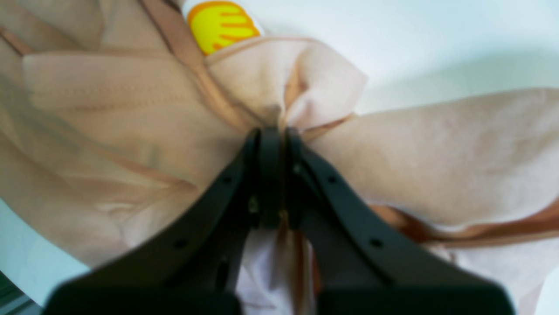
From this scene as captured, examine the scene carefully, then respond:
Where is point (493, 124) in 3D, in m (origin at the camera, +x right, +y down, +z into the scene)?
(0.104, -0.016, 0.116)

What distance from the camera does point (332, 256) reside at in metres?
0.07

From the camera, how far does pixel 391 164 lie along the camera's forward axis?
0.12 meters

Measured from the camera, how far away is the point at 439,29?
0.12 meters

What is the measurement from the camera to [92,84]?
0.413 feet

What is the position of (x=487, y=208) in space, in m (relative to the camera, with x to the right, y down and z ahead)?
(0.102, 0.025, 0.116)

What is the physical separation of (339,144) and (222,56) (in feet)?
0.24

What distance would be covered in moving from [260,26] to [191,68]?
0.04 m

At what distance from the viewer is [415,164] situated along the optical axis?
0.399 feet

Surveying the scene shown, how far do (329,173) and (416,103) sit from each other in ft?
0.24

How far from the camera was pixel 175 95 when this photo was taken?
12.7cm

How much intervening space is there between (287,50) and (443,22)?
7.9cm

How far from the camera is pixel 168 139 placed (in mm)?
129

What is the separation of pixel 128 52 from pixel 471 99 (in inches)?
7.05

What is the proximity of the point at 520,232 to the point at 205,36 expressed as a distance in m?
0.18

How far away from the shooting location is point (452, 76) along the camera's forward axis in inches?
4.93

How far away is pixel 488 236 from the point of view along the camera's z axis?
0.12m

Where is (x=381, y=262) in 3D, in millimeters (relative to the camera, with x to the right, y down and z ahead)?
(22, 23, 53)
